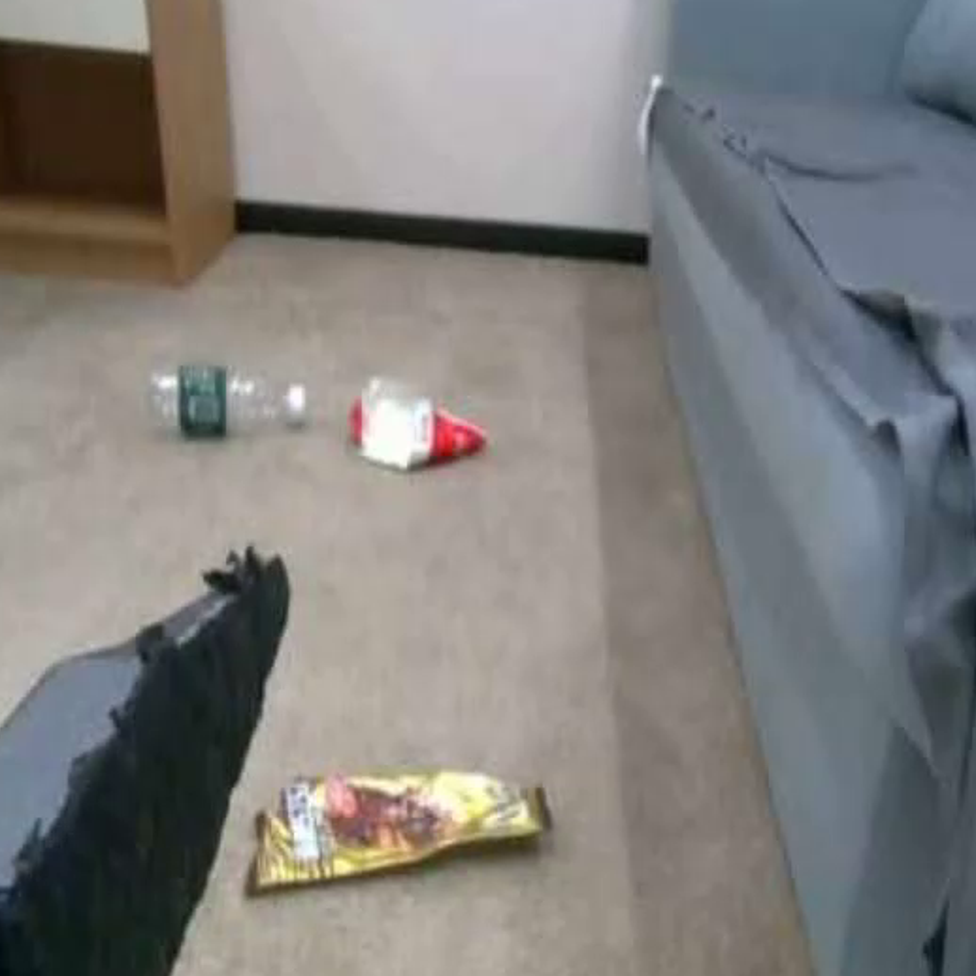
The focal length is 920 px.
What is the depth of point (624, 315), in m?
1.576
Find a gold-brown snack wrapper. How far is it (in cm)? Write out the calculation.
Position in the image: (334, 824)
Opposite edges: (257, 841), (538, 788)
Size in pixels = √((538 - 257)² + (841 - 788)²) = 286 px
Real size ≈ 19.6 cm
Depth = focal length × real size / size in pixels = 920 × 19.6 / 286 = 63.0 cm
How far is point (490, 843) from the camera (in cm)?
65.2
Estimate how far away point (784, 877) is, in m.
0.650
